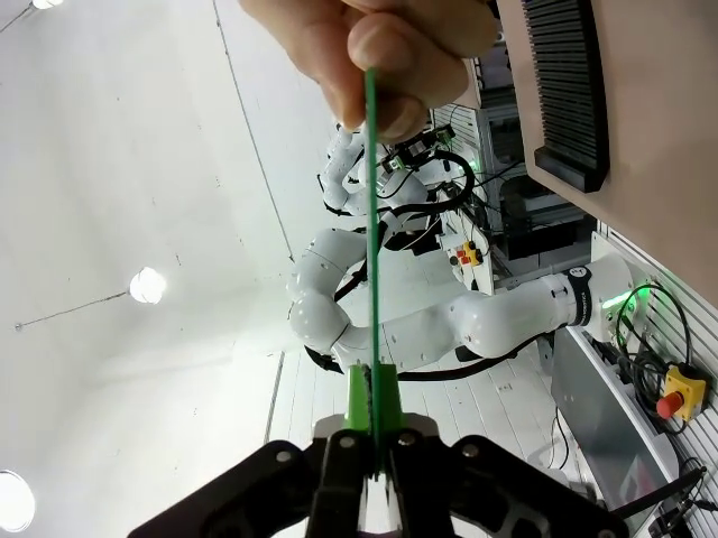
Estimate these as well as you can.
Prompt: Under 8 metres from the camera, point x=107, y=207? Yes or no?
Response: yes

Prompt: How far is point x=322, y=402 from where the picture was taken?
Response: 3.47 metres

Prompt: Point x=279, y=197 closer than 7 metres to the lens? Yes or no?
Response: yes

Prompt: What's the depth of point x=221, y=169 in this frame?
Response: 4.66 metres

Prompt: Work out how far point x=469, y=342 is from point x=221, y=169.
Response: 4.62 metres

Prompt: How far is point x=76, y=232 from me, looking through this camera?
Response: 4.71 metres

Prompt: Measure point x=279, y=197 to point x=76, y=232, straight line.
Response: 3.05 metres

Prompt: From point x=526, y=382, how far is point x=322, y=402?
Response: 1.78 metres

